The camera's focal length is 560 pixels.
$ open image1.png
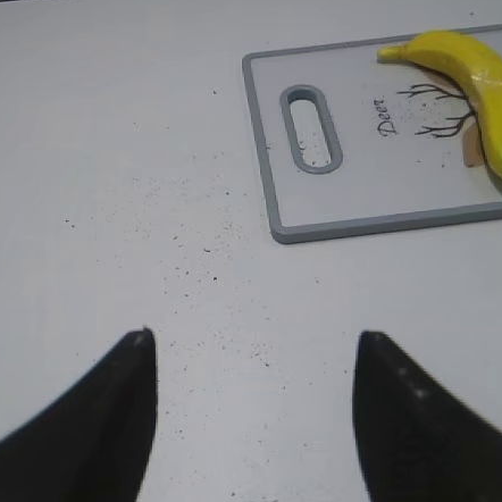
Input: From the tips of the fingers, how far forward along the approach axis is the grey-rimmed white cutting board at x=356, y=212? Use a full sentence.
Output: The gripper's remaining advance to be level with the grey-rimmed white cutting board at x=356, y=212 is 29.0 cm.
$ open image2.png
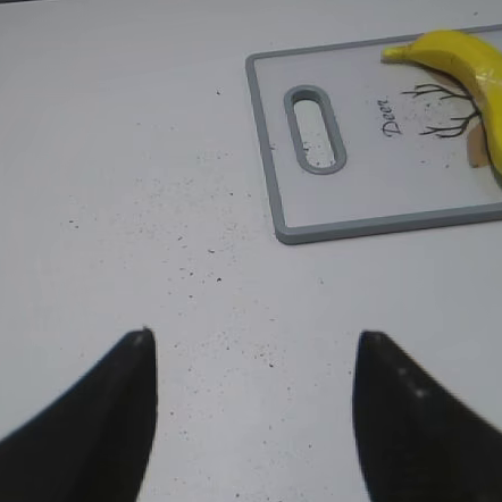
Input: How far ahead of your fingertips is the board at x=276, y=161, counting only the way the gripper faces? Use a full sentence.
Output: Along the tool axis, the board at x=276, y=161 sits beyond the tool tip by 34.1 cm.
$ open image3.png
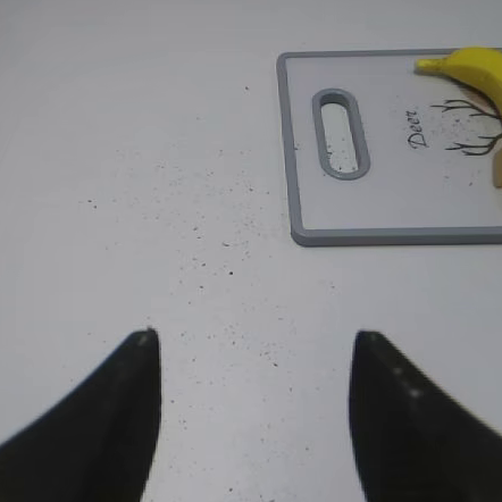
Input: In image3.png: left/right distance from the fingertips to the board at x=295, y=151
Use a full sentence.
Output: I need to move sideways to line up with the board at x=295, y=151, and the move is 3.7 cm to the right.
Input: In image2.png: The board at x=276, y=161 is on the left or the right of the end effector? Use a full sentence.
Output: To line up with the board at x=276, y=161, the gripper must shift right.
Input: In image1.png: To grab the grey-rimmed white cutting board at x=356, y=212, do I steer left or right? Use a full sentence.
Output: To reach the grey-rimmed white cutting board at x=356, y=212, the hand has to go right.
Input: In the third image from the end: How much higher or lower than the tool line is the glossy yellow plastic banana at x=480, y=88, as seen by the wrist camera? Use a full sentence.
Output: In the wrist view, the vertical jog that puts the tool tip in line with the glossy yellow plastic banana at x=480, y=88 is 1.6 cm up.
